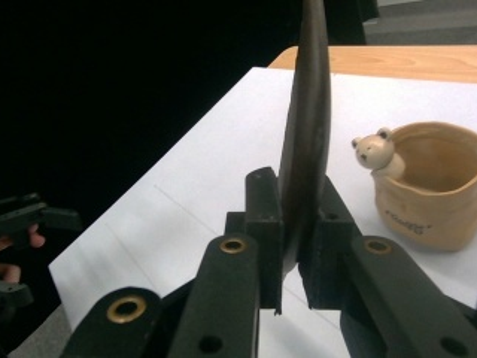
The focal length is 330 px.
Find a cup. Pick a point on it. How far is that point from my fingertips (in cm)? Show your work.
Where the fingertips would meet: at (279, 197), depth ≈ 11.2 cm
Cup: at (433, 203), depth ≈ 21.5 cm
Forward = object depth - fingertip depth = 21.5 - 11.2 = 10.3 cm
Right of the fingertips ≈ 11.0 cm
Down from the fingertips ≈ 1.0 cm
Total distance = √(forward² + right² + down²) = √(10.3² + 11.0² + 1.0²) = 15.1 cm
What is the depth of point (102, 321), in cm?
5.5
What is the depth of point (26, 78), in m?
0.88
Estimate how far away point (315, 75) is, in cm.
7.1
